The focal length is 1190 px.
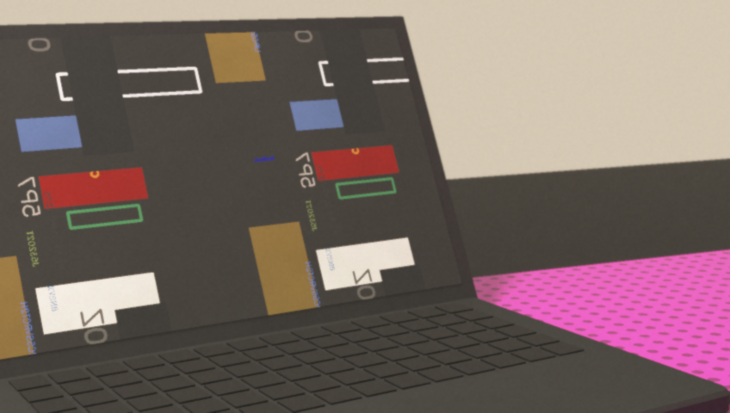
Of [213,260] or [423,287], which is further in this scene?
[423,287]

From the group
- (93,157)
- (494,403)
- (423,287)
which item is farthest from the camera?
(423,287)

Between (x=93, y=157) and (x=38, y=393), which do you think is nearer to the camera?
(x=38, y=393)

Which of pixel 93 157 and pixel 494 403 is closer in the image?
pixel 494 403

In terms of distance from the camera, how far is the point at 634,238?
393.5cm

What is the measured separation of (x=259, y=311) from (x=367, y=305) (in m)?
0.067

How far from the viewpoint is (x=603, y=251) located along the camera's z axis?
3.746 meters

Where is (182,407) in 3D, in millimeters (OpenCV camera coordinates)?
(-81, 90, 531)

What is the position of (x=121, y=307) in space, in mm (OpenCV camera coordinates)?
(-125, 52, 611)

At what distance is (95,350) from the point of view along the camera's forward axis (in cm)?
59.8

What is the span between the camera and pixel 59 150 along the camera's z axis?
621 mm

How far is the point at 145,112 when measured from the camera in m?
0.650

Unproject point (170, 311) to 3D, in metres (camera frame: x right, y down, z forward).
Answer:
(-0.102, 0.055, 0.623)

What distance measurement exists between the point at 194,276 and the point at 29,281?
87 millimetres

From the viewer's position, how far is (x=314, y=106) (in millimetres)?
703

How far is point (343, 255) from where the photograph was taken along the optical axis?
2.237ft

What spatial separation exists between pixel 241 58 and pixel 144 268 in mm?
143

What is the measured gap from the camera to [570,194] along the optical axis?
4.805m

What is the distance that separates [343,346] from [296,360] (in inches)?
1.24

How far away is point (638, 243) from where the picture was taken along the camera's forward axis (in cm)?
386.8

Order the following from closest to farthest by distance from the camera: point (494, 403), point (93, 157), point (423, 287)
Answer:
point (494, 403), point (93, 157), point (423, 287)

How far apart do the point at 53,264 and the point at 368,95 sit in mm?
224

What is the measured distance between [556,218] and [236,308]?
3.724 meters
